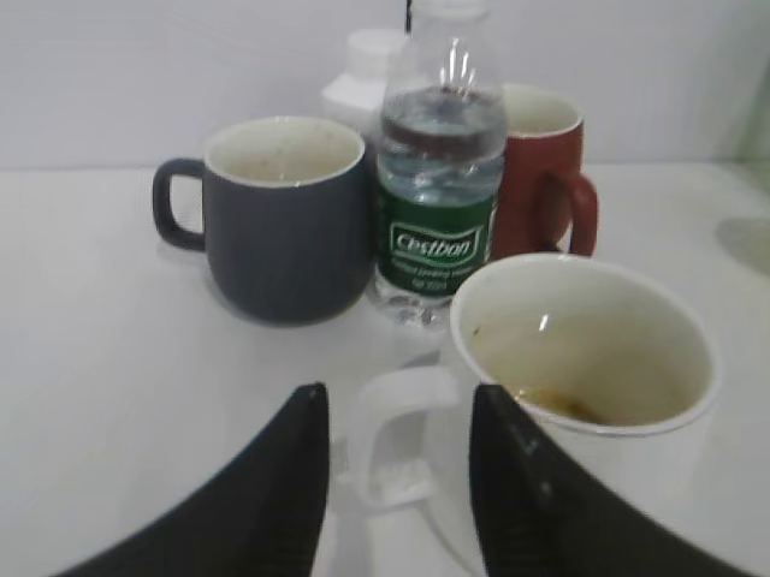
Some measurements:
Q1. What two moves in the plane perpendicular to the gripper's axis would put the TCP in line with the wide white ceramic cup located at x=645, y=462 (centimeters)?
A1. right: 6.9 centimeters, down: 3.5 centimeters

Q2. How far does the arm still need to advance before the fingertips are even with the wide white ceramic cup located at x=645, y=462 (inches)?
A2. 1.3 inches

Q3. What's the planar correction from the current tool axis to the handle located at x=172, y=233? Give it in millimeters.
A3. left: 121 millimeters, down: 27 millimeters

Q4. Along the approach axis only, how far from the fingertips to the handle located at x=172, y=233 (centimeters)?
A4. 21.1 centimeters

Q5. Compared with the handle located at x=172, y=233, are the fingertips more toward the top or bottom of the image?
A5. bottom

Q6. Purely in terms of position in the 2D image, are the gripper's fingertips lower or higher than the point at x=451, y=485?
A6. higher

